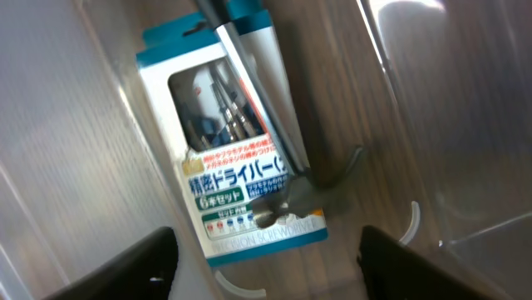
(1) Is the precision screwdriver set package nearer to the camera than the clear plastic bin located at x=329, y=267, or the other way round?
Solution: the precision screwdriver set package
